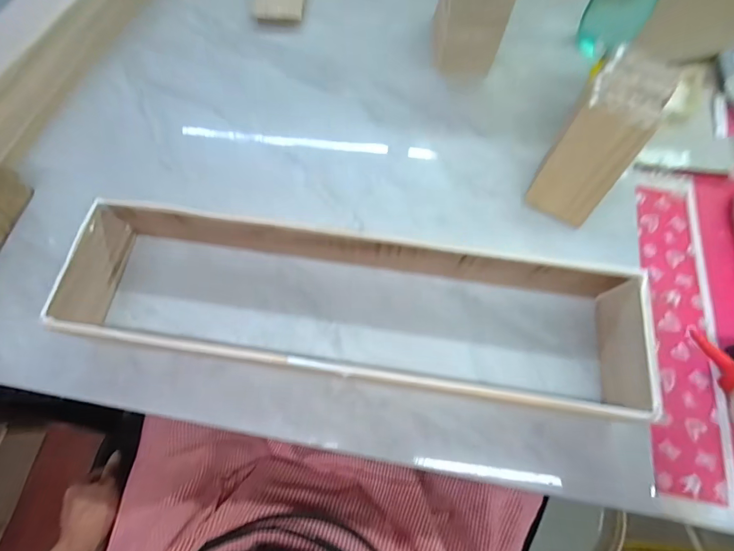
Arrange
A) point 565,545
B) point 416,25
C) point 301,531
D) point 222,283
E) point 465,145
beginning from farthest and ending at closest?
1. point 565,545
2. point 416,25
3. point 465,145
4. point 222,283
5. point 301,531

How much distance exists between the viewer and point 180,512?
16.21 inches

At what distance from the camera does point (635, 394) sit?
0.35 metres

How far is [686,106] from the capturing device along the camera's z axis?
0.55m

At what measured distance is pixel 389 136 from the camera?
0.51m

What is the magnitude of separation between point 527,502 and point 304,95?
59.8 cm

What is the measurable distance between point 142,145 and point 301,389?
377 mm

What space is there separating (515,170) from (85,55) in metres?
0.61

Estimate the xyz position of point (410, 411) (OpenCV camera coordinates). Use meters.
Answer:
(0.045, 0.140, 0.392)

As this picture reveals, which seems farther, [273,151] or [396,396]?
[273,151]

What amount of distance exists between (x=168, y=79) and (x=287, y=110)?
0.18 metres

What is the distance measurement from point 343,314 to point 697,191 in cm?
49.9

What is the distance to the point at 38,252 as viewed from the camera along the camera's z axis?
0.46 m

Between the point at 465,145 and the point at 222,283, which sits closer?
the point at 222,283

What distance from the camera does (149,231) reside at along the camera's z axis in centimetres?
43.9

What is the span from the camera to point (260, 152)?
0.49 meters

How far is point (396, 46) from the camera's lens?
0.56 m

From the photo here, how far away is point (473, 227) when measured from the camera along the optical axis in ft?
1.49

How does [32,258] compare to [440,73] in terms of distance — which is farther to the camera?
[440,73]

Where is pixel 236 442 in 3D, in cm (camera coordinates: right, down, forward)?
(-16.6, 21.2, 48.1)

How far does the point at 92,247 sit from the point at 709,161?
77.9 centimetres

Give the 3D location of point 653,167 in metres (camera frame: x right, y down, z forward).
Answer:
(0.383, -0.145, 0.508)

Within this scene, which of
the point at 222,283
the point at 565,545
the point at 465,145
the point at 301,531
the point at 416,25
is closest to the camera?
the point at 301,531
